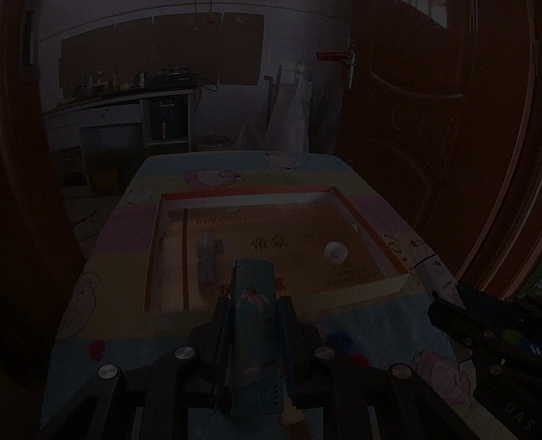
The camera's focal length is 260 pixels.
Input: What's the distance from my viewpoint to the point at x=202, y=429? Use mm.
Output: 143 mm
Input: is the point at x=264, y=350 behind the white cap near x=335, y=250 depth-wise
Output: no
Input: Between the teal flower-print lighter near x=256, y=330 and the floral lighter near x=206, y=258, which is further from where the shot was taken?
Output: the floral lighter
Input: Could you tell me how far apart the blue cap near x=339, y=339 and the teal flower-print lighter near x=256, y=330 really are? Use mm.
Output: 147 mm
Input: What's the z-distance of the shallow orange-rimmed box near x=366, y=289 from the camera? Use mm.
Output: 259 mm
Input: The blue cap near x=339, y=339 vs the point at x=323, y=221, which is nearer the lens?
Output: the blue cap near x=339, y=339
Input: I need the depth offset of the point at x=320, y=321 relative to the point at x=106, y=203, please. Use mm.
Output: -1319 mm
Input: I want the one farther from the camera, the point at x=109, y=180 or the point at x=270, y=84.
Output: the point at x=270, y=84
